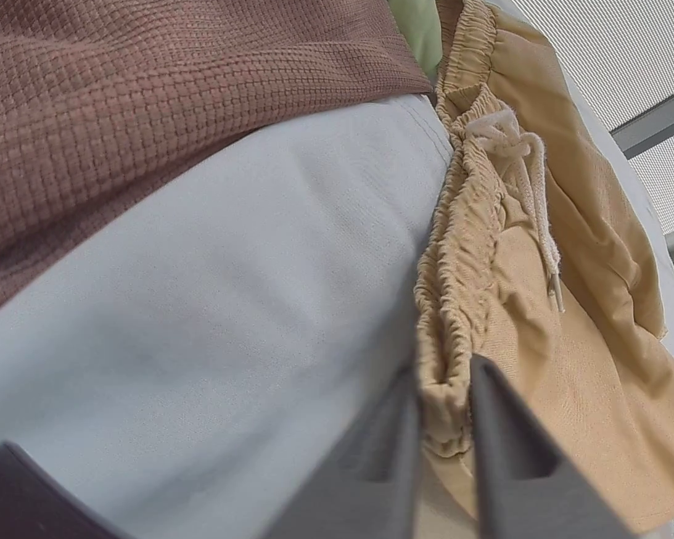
Prompt: Estimate how far from the lens the spot at pixel column 390, row 292 is. I need it in centimeters. Answer in a sentence.
Response: The range from the camera to the spot at pixel column 390, row 292 is 9.6 centimetres.

Prompt: Estimate how far from the lens the spot at pixel column 561, row 156 is. I need it in centimeters. Answer in a sentence.
Response: The range from the camera to the spot at pixel column 561, row 156 is 15.6 centimetres.

Prompt: Estimate how far from the lens the spot at pixel column 607, row 68 is. I need it in centimeters. Answer in a sentence.
Response: The range from the camera to the spot at pixel column 607, row 68 is 76.5 centimetres.

